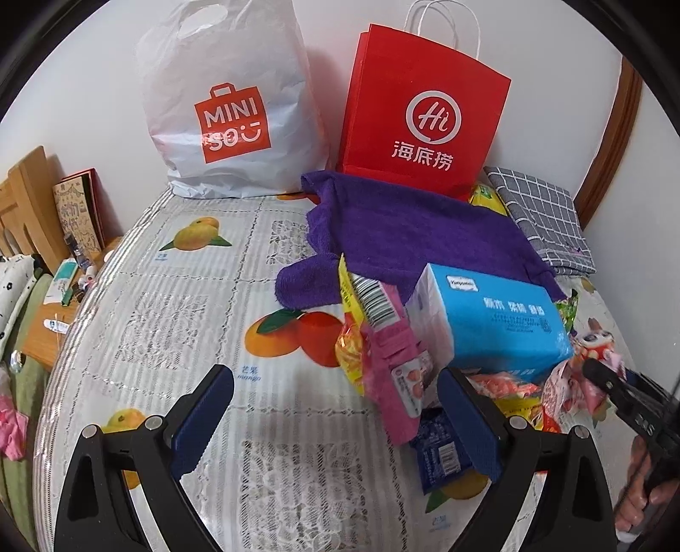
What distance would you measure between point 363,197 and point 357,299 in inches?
10.25

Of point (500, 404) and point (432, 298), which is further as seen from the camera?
point (432, 298)

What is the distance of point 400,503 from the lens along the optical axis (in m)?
0.123

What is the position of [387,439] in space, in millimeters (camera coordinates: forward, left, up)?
(158, -36, -99)

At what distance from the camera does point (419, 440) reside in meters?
0.145

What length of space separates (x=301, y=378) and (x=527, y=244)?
0.395 meters

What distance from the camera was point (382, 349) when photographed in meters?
0.132

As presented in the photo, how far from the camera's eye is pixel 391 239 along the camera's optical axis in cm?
31.2

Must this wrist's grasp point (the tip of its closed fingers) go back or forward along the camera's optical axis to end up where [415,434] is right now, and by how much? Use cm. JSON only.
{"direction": "back", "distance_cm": 2.0}

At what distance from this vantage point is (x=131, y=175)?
0.396 meters

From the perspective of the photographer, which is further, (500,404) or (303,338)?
(303,338)

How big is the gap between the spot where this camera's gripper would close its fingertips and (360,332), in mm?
21

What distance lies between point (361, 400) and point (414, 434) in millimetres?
68

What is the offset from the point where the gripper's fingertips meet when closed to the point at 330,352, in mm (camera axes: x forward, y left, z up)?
(68, 3, -10)

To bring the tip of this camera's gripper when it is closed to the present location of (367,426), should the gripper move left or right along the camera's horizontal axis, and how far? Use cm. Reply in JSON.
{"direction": "right", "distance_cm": 2.3}

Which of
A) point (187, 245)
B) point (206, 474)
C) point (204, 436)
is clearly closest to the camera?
point (204, 436)

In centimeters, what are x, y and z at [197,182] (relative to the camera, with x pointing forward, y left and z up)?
(30.9, 19.5, 16.0)

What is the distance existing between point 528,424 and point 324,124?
47.1 cm

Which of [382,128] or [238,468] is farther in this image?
[382,128]

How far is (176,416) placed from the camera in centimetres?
6.8

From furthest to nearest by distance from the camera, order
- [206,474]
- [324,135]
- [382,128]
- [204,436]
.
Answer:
1. [324,135]
2. [382,128]
3. [206,474]
4. [204,436]

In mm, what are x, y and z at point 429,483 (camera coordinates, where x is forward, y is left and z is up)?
(126, -60, -120)

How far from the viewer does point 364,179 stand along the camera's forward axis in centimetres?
35.4

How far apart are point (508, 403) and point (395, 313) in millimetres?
102

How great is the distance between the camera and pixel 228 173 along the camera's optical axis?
11.81 inches

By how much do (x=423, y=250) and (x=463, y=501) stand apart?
274 millimetres

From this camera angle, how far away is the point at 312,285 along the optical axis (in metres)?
0.214
